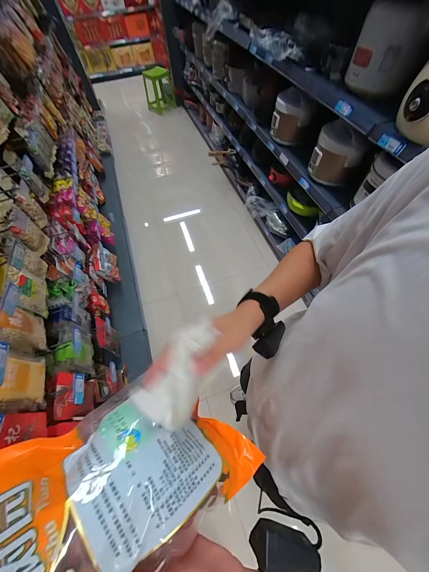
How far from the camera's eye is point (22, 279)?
79.9cm

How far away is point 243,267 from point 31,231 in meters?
1.525

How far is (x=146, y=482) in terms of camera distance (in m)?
0.212

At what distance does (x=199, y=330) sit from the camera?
0.250 m

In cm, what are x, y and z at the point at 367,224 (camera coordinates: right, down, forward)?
(18.9, -7.6, 26.8)

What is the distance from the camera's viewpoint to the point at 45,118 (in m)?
1.534

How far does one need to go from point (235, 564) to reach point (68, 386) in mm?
830

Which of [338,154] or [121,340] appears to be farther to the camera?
[121,340]

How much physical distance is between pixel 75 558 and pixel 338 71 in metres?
1.863

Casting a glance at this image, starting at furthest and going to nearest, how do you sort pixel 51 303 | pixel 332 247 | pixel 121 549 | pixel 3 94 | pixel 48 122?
1. pixel 48 122
2. pixel 3 94
3. pixel 51 303
4. pixel 332 247
5. pixel 121 549

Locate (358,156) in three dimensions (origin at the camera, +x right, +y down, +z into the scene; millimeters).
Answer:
(774, -696, 1167)

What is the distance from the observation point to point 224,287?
2171mm

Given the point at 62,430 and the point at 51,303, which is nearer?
the point at 62,430

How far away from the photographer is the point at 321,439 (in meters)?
0.236

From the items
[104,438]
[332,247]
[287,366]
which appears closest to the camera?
[104,438]

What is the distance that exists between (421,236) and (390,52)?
1242 millimetres

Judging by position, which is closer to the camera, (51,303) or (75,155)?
(51,303)

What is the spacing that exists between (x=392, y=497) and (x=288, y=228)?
6.113 ft

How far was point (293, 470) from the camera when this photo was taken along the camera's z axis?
292 millimetres

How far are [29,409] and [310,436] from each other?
816mm

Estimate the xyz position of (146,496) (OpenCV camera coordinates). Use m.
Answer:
(-0.065, 0.200, 0.207)

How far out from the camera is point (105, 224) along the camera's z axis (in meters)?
1.838

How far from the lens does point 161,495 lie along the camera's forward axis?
0.696 feet
